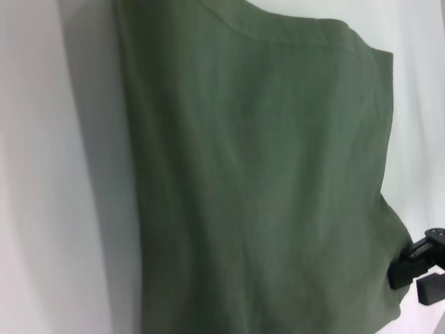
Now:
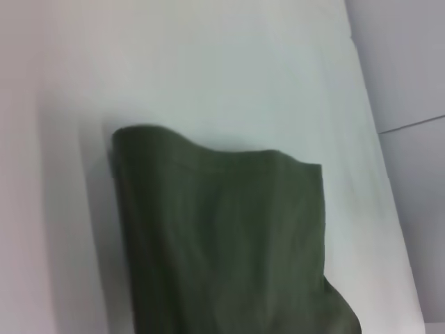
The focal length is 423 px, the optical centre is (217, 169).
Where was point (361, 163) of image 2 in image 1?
[427, 68]
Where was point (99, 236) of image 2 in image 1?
[92, 116]
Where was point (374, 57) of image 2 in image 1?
out of view
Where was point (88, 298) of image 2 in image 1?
[76, 200]
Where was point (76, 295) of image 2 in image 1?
[57, 194]
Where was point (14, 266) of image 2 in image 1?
out of view
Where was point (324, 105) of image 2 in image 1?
out of view
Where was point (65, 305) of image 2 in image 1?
[40, 206]
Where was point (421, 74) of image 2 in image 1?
out of view
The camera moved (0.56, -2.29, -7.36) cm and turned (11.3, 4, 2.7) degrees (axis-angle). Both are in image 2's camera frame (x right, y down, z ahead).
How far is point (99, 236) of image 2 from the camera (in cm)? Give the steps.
In image 1: (92, 116)
Lens distortion: small
Without the rotation = (92, 116) rotated by (-11.3, -4, -2.7) degrees = (59, 206)
Shift in x = 59 - 99 = -40 px
Pixels from centre = 59 - 217 = -158 px
Depth = (focal length × move right - pixels from centre × move ahead) / shift = (423 × 0.56 - (-158) × (-7.36)) / (-40) = (236.88 - 1162.88) / (-40) = -926 / (-40) = 23.1 cm
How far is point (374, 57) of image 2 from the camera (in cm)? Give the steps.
In image 1: out of view, so can't triangulate
Estimated depth ≈ 84.6 cm
